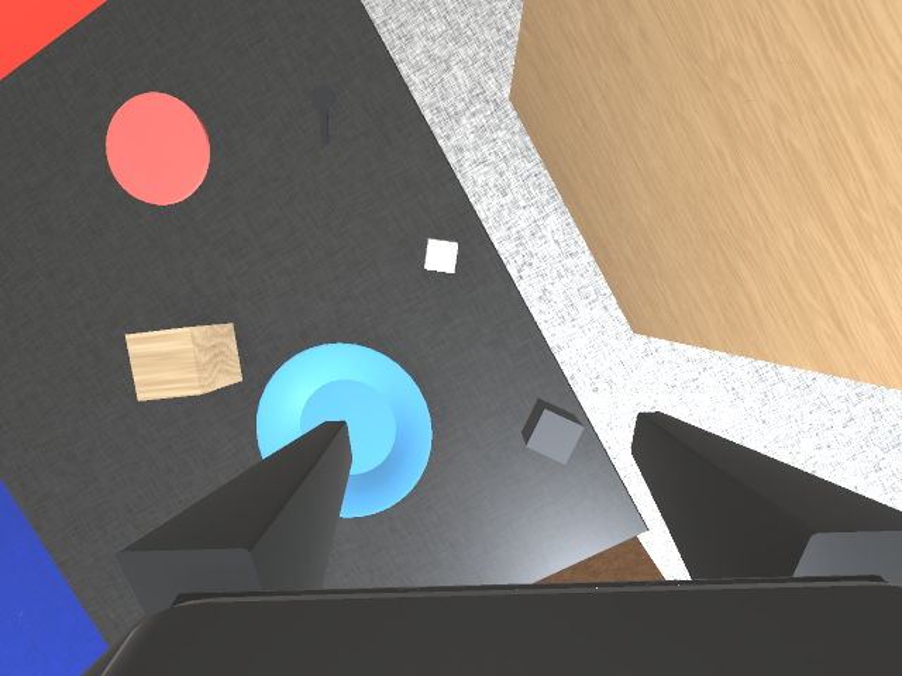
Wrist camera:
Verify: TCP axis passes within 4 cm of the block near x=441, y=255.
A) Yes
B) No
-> A
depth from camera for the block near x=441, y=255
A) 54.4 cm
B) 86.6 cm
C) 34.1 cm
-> C
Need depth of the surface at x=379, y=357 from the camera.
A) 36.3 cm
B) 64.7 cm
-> A
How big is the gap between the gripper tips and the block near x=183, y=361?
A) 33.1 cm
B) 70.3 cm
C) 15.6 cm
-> A
